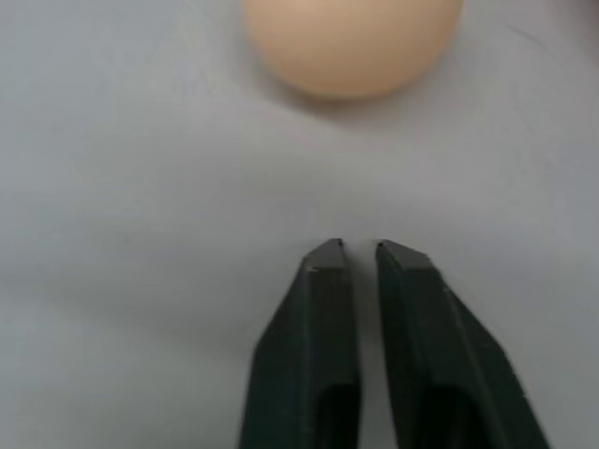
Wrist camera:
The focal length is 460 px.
Figure out whether the spot at pixel x=325, y=38 or the spot at pixel x=495, y=184 is nearer the camera. Answer in a sentence. Answer: In this photo, of the spot at pixel x=495, y=184 and the spot at pixel x=325, y=38, the one closer to the camera is the spot at pixel x=325, y=38.
Figure out whether the spot at pixel x=295, y=230 or the spot at pixel x=328, y=13 is nearer the camera. Answer in a sentence. Answer: Comparing the spot at pixel x=328, y=13 and the spot at pixel x=295, y=230, the smaller distance from the camera belongs to the spot at pixel x=328, y=13.
what is distance of the spot at pixel x=294, y=101 to the camera
Give it in cm. Answer in a sentence. Answer: The camera is separated from the spot at pixel x=294, y=101 by 10.3 centimeters.
